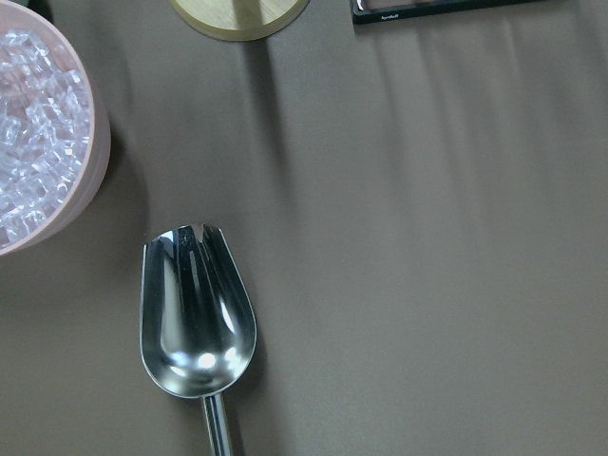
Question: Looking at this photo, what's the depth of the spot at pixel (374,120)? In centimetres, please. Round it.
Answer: 41

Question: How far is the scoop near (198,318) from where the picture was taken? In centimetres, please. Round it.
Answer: 38

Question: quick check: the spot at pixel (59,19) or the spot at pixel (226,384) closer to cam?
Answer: spot at pixel (226,384)

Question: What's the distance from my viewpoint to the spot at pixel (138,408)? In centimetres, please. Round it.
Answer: 40

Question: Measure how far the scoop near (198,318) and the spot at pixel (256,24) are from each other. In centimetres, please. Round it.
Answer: 27

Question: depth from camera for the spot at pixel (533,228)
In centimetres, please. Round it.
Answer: 40

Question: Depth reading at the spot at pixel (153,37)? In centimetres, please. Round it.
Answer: 42

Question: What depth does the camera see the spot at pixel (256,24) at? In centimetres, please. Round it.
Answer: 41

